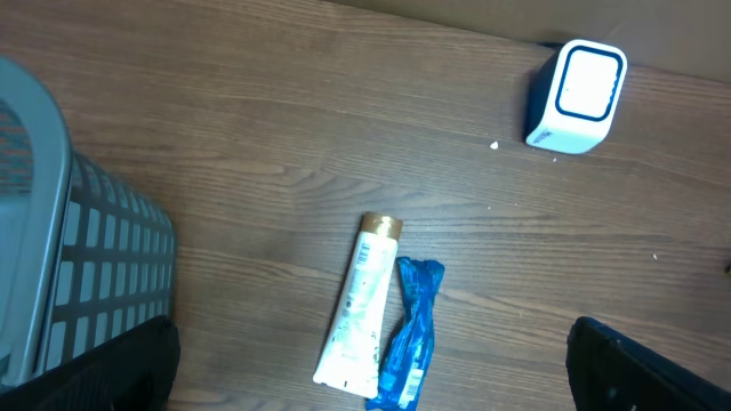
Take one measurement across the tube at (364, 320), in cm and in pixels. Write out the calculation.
Actual span ~ 20.8 cm
Edges: (344, 389), (394, 220)
Span in pixels = sqrt((394 - 344)**2 + (389 - 220)**2) = 176 px
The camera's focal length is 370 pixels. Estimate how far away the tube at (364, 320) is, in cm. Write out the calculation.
Depth = focal length * actual span / span in pixels = 370 * 20.8 / 176 = 43.7 cm
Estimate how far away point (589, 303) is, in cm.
49.0
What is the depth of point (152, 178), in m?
0.47
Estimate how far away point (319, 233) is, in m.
0.48
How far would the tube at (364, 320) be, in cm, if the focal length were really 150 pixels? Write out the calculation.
Depth = focal length * actual span / span in pixels = 150 * 20.8 / 176 = 17.7 cm
